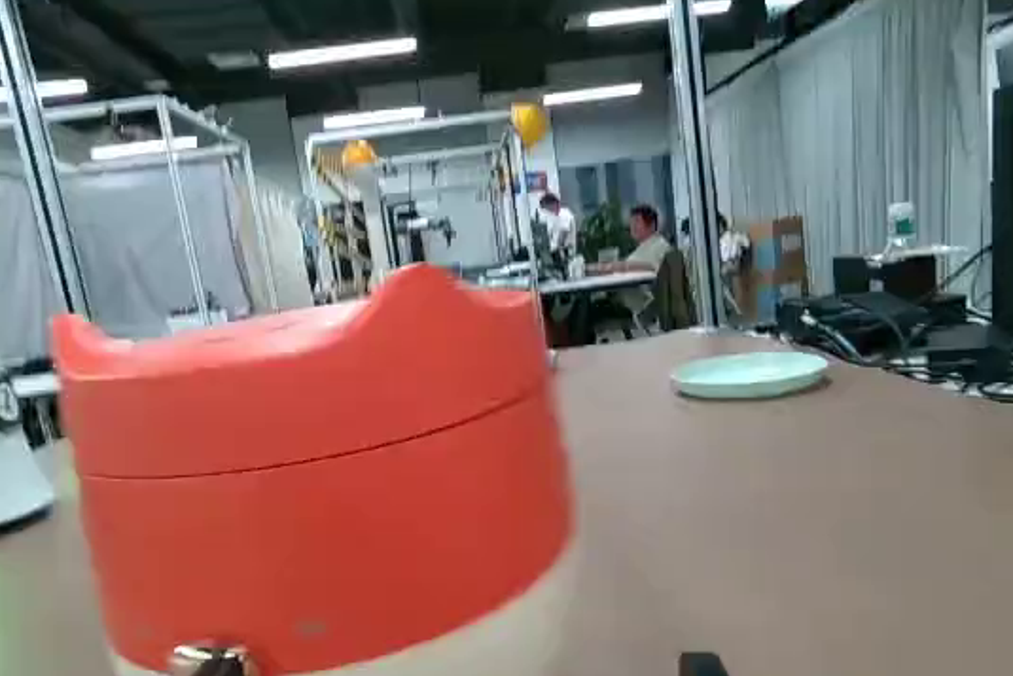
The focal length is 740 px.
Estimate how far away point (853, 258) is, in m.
1.25
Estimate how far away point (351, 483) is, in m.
0.20
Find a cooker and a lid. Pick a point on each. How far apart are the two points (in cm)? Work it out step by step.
Cooker: pixel (330, 569), depth ≈ 20.0 cm
Lid: pixel (298, 379), depth ≈ 19.0 cm
Offset in the image plane ≈ 5.2 cm
Depth offset = 20.0 - 19.0 = 1.0 cm
Total distance = sqrt(offset in the image plane^2 + depth offset^2) = sqrt(5.2^2 + 1.0^2) = 5.3 cm
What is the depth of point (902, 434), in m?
0.63
